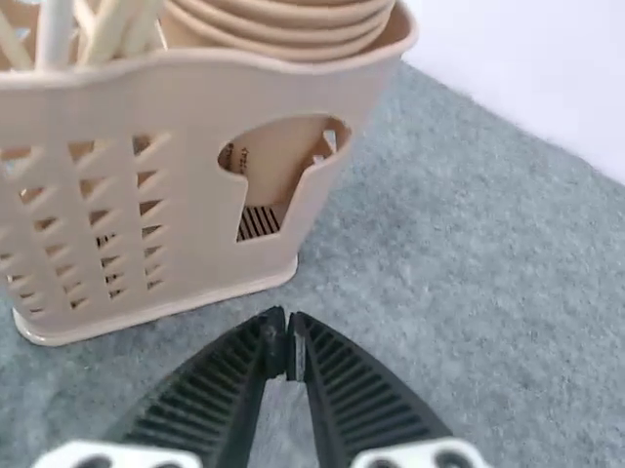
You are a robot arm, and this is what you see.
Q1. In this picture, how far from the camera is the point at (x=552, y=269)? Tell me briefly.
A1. 303 mm.

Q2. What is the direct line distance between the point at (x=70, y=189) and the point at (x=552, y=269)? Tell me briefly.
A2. Just about 293 mm.

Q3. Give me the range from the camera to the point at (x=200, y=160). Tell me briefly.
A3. 132 mm.

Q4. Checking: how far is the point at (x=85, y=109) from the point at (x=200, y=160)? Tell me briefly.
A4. Straight line: 36 mm.

